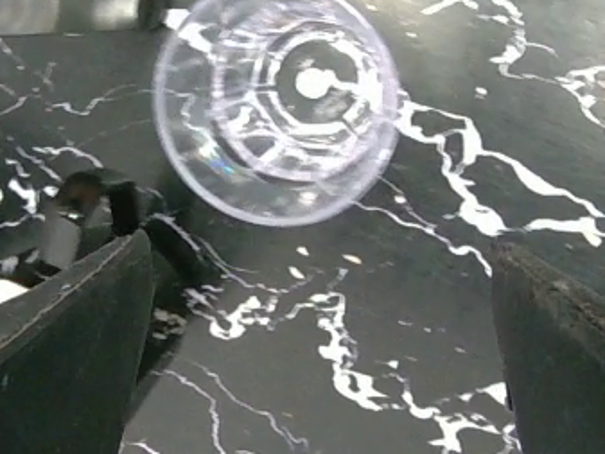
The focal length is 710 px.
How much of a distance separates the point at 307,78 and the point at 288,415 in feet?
0.563

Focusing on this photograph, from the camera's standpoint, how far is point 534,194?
311 millimetres

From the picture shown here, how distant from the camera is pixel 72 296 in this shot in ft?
0.361

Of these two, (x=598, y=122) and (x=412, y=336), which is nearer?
(x=598, y=122)

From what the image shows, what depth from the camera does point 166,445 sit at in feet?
1.273

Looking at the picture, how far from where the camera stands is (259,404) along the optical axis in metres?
0.369

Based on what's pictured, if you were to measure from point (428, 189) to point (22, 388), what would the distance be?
0.818 ft

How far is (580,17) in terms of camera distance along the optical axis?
286 mm

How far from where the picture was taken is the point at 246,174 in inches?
10.77

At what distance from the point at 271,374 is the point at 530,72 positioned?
19.2 centimetres

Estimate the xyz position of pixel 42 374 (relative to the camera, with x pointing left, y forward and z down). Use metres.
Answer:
(0.035, 0.098, 0.020)

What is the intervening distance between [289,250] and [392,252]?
0.049 meters

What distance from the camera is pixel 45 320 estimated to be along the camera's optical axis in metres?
0.100

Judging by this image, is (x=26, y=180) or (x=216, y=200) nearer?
(x=216, y=200)

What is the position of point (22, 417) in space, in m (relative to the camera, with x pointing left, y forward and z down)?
(0.035, 0.092, 0.024)

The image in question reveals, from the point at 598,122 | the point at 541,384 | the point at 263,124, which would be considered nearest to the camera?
the point at 541,384

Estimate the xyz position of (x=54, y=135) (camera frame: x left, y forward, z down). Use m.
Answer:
(0.123, 0.350, -0.046)

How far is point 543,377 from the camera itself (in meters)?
0.113

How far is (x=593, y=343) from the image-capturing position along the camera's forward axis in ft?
0.298

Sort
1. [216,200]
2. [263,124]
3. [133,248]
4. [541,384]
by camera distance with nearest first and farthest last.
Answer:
[541,384], [133,248], [216,200], [263,124]

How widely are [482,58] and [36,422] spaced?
0.252m

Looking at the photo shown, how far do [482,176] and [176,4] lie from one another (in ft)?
0.525

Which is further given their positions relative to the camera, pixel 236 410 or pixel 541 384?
pixel 236 410
